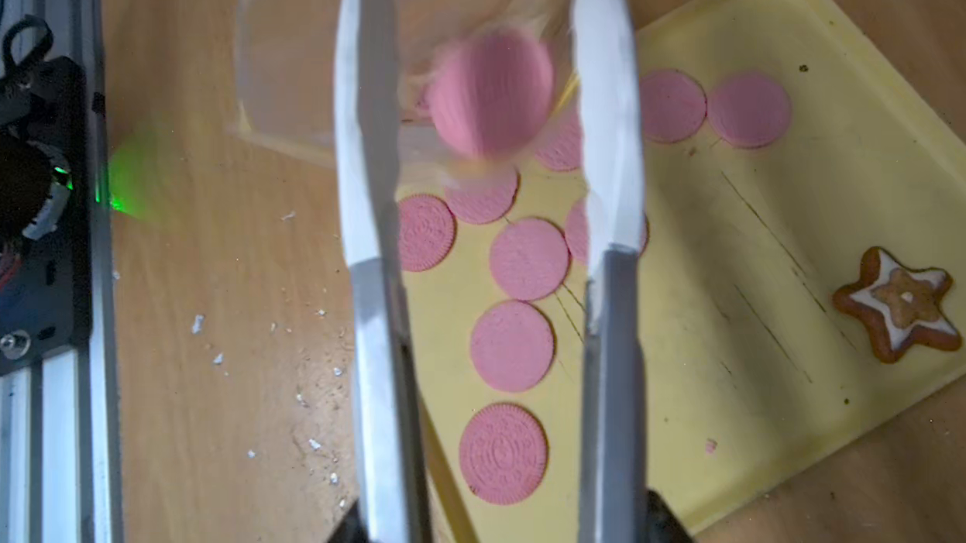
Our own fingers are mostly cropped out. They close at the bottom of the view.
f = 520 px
Q: How much lateral travel brings the tool tip in line with the yellow tray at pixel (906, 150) (centimetres)?
A: Right 21.4 cm.
Q: How far must I push the gripper forward so the fingertips line up with the yellow tray (centimetres)?
A: Roughly 19.9 cm.
Q: How much further along its pointing direction must the tool tip go to reach the level of the star-shaped iced biscuit (centimetres)?
A: Roughly 13.9 cm.
Q: how much left or right till im lined up with the star-shaped iced biscuit
(in centimetres)
A: Right 18.5 cm.
